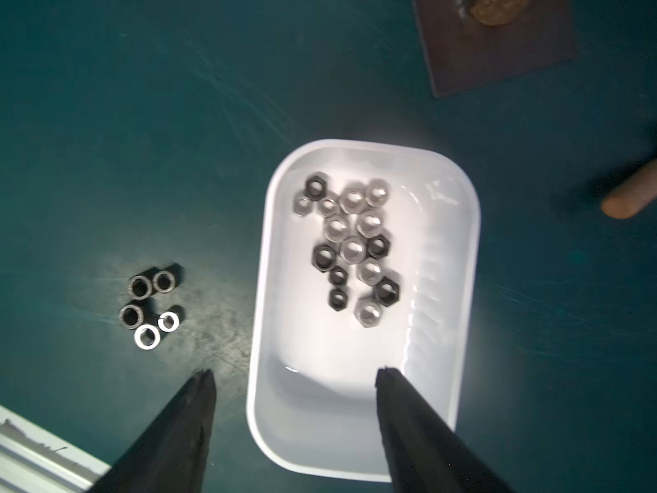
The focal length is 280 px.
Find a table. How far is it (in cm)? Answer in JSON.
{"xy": [23, 171], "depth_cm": 27.2}
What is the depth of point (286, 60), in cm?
27.0
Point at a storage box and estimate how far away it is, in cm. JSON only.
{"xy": [321, 409], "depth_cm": 27.3}
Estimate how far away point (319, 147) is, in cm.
21.3
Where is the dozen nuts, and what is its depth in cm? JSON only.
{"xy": [354, 249], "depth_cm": 27.1}
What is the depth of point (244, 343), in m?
0.280
